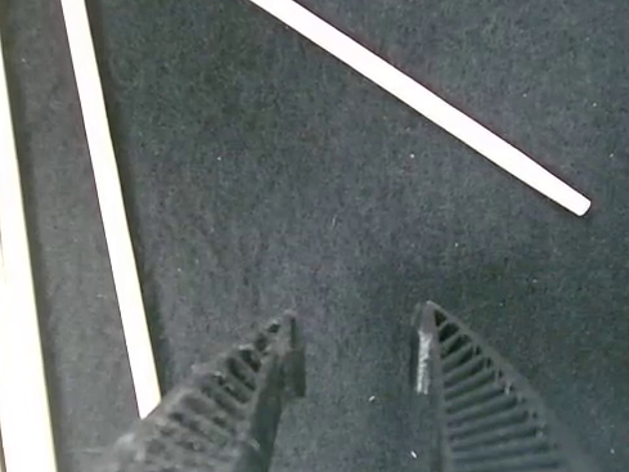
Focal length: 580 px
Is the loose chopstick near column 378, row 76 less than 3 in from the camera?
no
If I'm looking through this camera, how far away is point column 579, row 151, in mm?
156 mm
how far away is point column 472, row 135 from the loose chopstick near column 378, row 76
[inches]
1.2 in
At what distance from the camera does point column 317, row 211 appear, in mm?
160 mm
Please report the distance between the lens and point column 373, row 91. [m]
0.161 m
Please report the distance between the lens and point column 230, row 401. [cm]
10.1 cm
